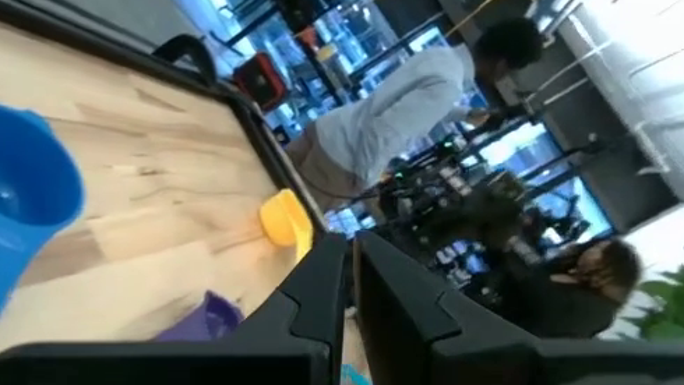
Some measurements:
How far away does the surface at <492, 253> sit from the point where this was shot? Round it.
The camera is 62 centimeters from the surface at <492, 253>.
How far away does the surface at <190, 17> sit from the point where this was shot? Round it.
The camera is 415 centimeters from the surface at <190, 17>.
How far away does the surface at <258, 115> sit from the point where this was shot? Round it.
The camera is 86 centimeters from the surface at <258, 115>.
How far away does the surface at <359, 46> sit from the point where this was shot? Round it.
The camera is 411 centimeters from the surface at <359, 46>.
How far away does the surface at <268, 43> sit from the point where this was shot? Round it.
The camera is 426 centimeters from the surface at <268, 43>.
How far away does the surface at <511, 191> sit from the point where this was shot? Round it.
The camera is 66 centimeters from the surface at <511, 191>.
